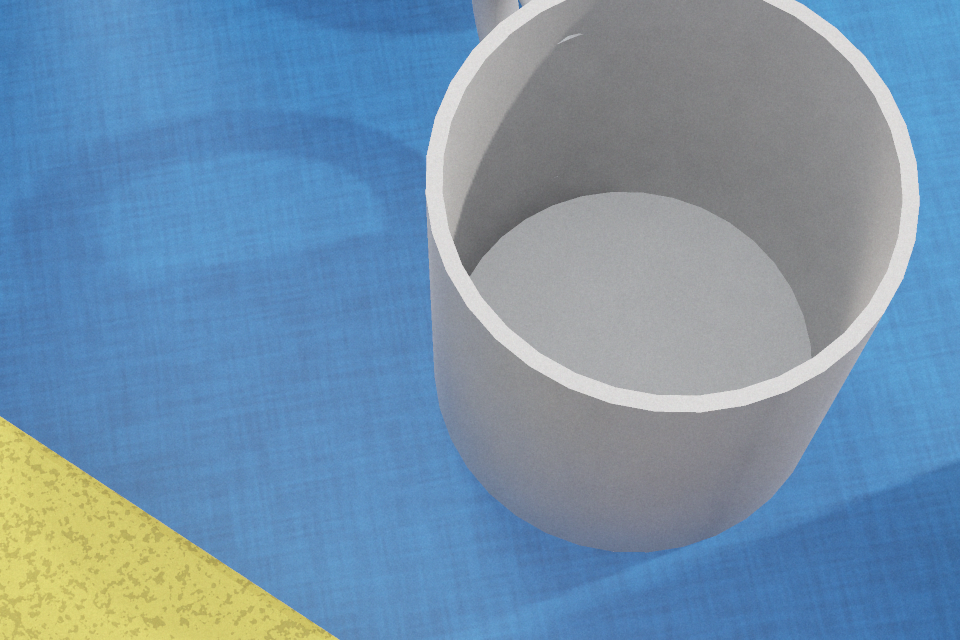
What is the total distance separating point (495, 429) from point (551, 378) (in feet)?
0.162

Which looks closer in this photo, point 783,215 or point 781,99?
point 781,99

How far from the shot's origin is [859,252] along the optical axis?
0.362 metres

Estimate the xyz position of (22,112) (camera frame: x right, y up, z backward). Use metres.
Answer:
(-0.109, 0.049, -0.438)

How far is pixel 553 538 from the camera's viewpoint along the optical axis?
1.315 feet

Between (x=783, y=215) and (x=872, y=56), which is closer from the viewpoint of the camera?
(x=783, y=215)

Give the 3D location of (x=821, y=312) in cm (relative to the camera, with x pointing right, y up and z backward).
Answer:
(7.4, 0.2, -39.9)

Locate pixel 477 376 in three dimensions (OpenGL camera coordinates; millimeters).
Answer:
(0, -11, -344)

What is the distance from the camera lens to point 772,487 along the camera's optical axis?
0.391 meters

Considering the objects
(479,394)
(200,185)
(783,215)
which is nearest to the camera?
(479,394)

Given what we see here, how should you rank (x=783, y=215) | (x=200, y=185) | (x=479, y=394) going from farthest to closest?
(x=200, y=185)
(x=783, y=215)
(x=479, y=394)

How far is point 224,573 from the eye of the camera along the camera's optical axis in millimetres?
358

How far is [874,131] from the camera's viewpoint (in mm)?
339

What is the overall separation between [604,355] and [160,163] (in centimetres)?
11.4

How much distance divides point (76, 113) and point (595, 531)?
6.31 inches

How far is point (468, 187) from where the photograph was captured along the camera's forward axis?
0.374 m

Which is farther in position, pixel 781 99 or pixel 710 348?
pixel 710 348

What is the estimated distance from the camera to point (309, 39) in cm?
44.5

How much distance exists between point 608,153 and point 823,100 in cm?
6.6

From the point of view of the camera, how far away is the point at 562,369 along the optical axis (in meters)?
0.313

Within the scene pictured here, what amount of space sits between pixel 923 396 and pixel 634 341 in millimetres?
66

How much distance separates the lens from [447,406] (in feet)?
1.289
